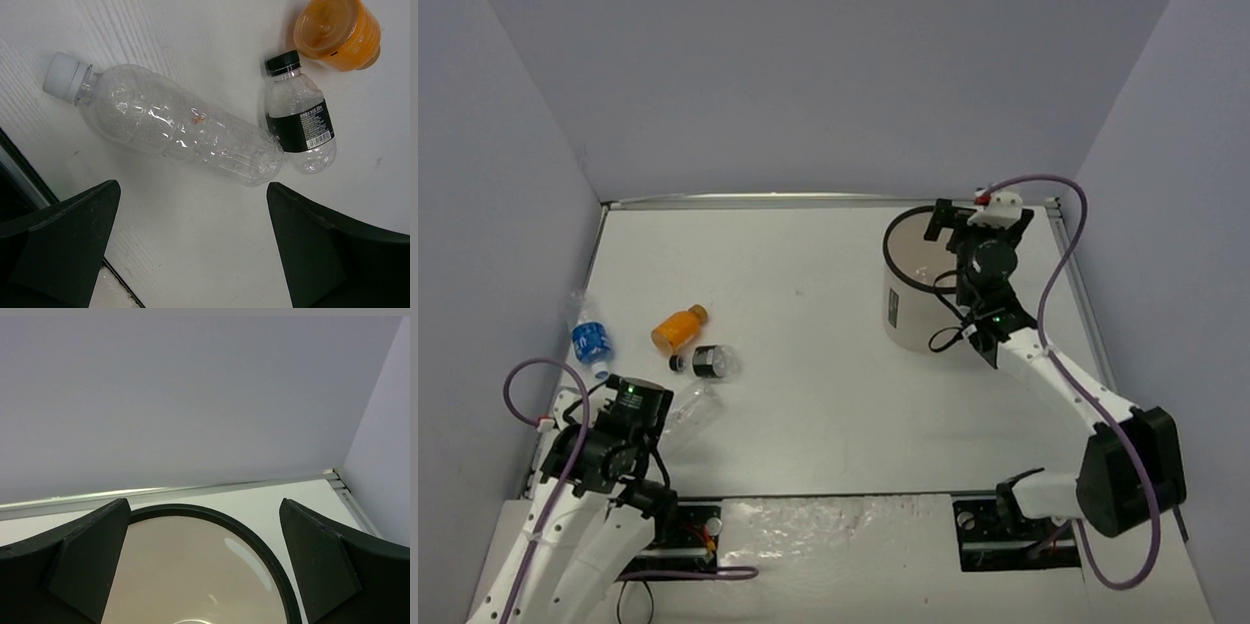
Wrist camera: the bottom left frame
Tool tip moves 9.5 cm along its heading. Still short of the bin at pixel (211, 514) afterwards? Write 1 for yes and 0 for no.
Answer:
0
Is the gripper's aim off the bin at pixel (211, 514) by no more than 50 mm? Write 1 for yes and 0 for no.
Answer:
0
